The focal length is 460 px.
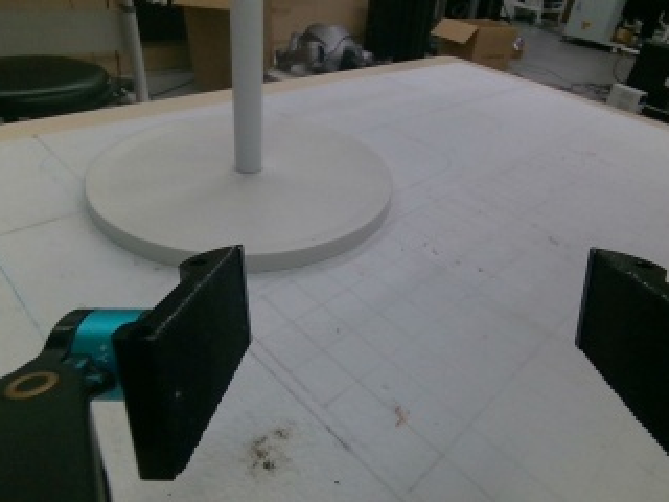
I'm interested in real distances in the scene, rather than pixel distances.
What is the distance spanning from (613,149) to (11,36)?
1911mm

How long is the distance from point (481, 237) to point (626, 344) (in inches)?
9.15

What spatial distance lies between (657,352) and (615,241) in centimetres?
29.0

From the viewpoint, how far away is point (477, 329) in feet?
0.778

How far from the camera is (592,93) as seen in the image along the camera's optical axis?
9.495ft

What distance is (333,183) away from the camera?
0.335 m

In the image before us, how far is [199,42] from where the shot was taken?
2428 mm

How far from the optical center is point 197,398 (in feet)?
0.264

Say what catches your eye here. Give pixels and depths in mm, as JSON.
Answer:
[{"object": "stand", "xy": [241, 197], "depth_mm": 308}]

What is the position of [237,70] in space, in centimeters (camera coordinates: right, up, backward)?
(-6.1, 11.5, -29.2)

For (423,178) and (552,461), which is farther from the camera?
(423,178)

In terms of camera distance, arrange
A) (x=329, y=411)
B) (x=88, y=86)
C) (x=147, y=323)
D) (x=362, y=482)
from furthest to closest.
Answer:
(x=88, y=86), (x=329, y=411), (x=362, y=482), (x=147, y=323)

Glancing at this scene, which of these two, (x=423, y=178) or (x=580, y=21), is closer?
(x=423, y=178)

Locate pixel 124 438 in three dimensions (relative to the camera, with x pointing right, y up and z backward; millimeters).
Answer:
(-79, -71, -178)

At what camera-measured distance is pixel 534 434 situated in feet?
0.618

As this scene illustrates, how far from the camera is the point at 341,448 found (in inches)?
7.05

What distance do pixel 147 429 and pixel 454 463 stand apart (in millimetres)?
141

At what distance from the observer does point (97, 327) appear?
8.0cm
